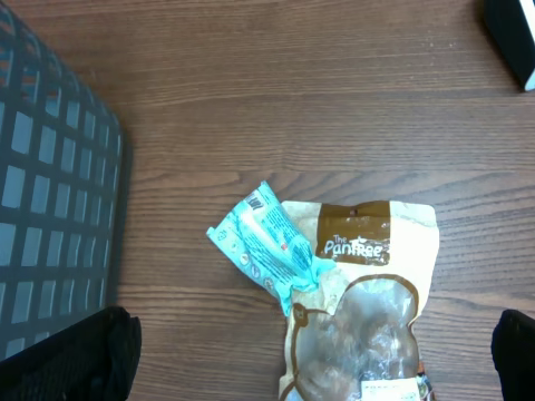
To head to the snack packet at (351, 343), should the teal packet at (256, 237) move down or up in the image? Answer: down
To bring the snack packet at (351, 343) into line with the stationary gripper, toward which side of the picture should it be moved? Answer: left
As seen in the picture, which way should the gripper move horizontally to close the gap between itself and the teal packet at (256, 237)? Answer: left
